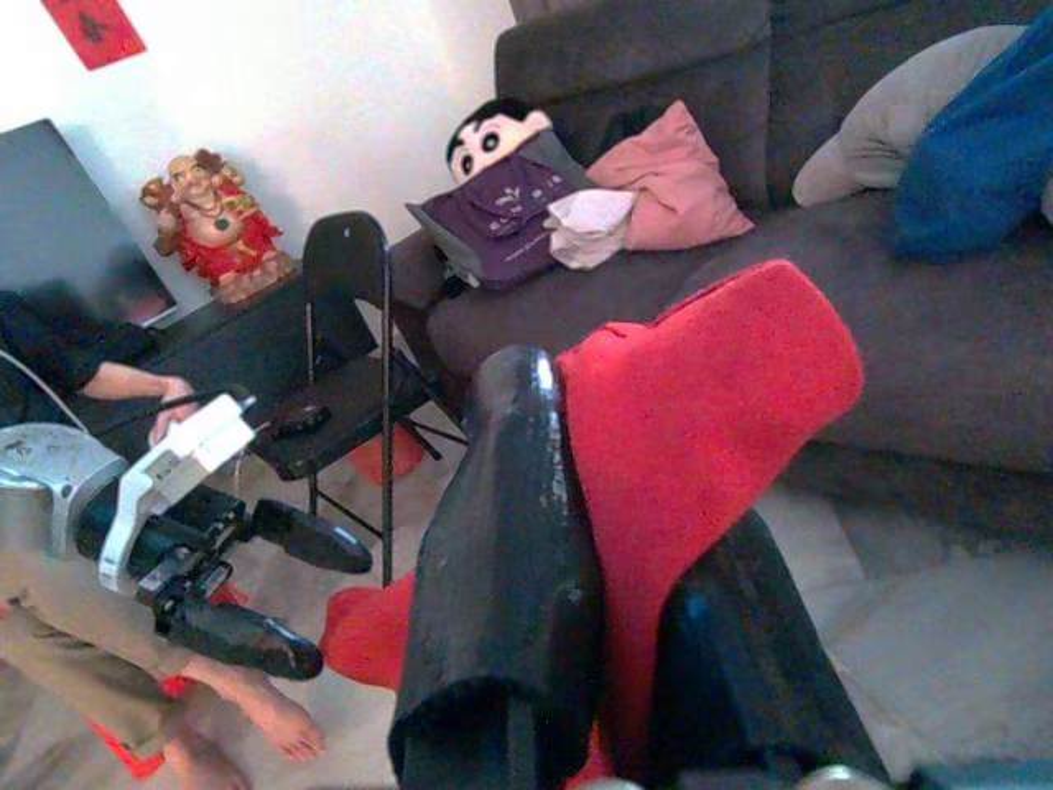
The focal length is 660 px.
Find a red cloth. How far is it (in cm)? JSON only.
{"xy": [693, 407], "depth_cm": 6.3}
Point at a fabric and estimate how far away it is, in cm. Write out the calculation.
Position in the image: (586, 221)
Opposite edges: (589, 190), (589, 269)
Span in pixels = 269 − 190 = 79 px
Actual span ≈ 12.5 cm
Depth = focal length × actual span ÷ span in pixels = 660 × 12.5 ÷ 79 = 104.4 cm
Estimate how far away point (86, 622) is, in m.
0.87
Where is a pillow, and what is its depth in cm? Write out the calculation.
Position in the image: (685, 206)
Opposite edges: (632, 212), (717, 163)
Span in pixels = √((717 − 632)² + (212 − 163)²) = 98 px
Actual span ≈ 15.1 cm
Depth = focal length × actual span ÷ span in pixels = 660 × 15.1 ÷ 98 = 101.7 cm
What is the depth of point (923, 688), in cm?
80.6
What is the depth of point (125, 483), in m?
0.31
